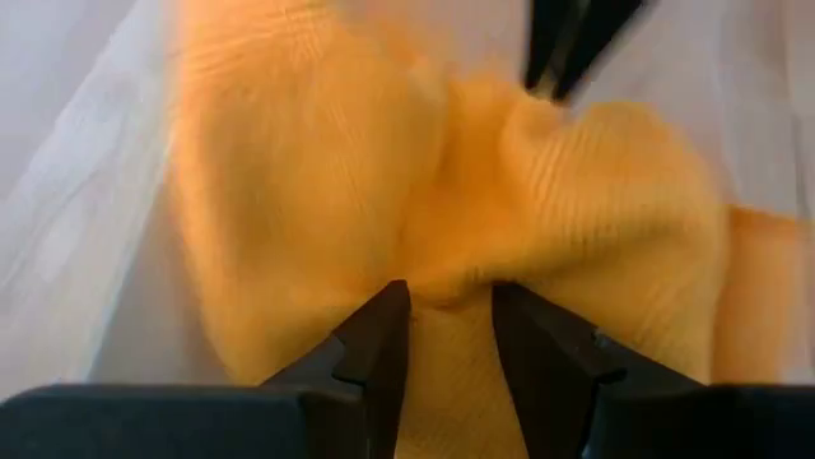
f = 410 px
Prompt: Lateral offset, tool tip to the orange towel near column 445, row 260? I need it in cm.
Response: 0.1 cm to the left

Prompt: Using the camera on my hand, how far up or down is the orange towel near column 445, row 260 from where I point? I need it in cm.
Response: 1.1 cm up

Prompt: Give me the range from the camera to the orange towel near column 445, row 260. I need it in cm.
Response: Around 10.9 cm

